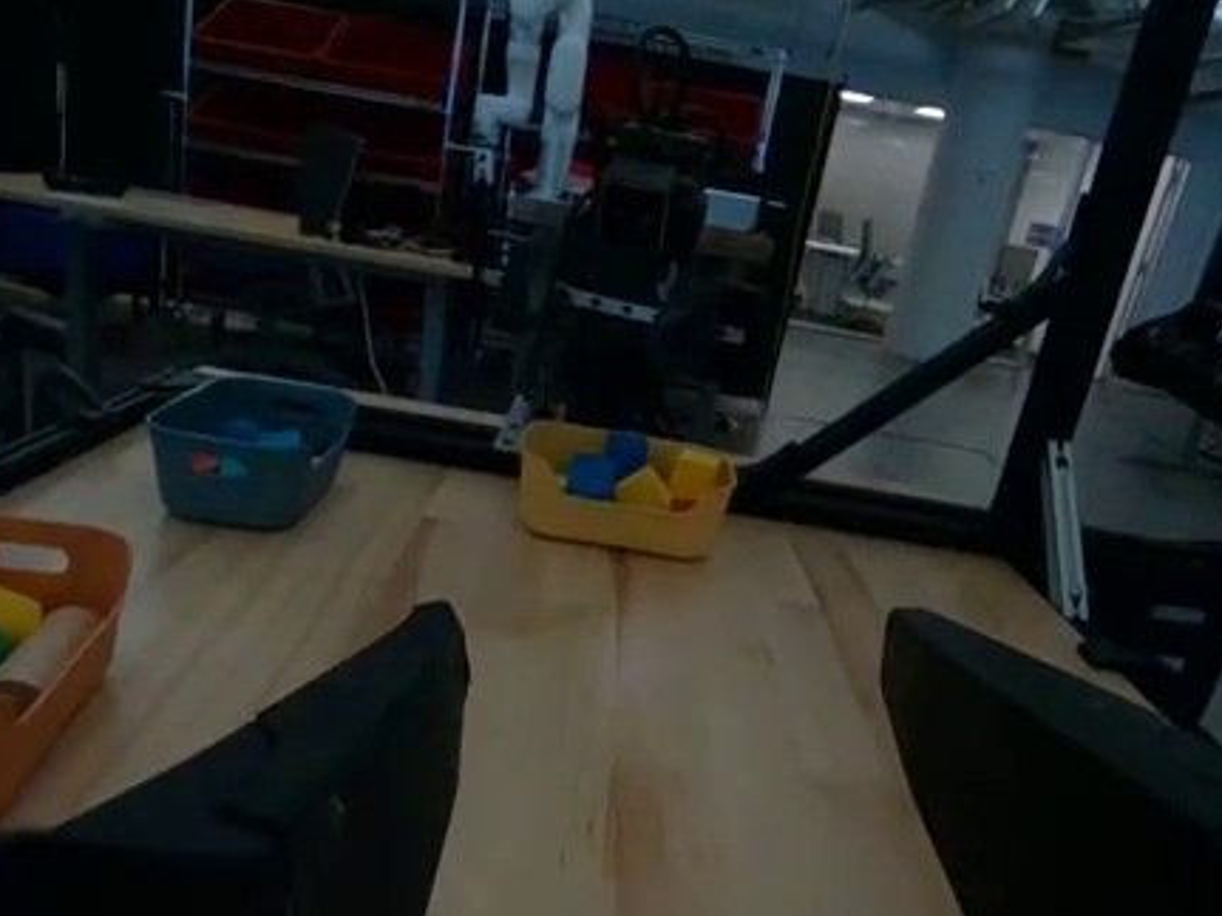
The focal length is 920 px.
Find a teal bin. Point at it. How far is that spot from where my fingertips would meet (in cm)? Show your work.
Where the fingertips would meet: pixel (693, 657), depth ≈ 11.0 cm
Teal bin: pixel (225, 477), depth ≈ 55.6 cm
Forward = object depth - fingertip depth = 55.6 - 11.0 = 44.6 cm
Right of the fingertips ≈ -24.2 cm
Down from the fingertips ≈ -3.1 cm
Straight-line distance = √(forward² + right² + down²) = √(44.6² + (-24.2)² + (-3.1)²) = 50.8 cm
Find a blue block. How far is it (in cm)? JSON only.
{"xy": [591, 477], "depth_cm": 63.2}
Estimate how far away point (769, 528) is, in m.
0.743
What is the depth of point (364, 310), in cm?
304.4
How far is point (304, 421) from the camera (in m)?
0.683
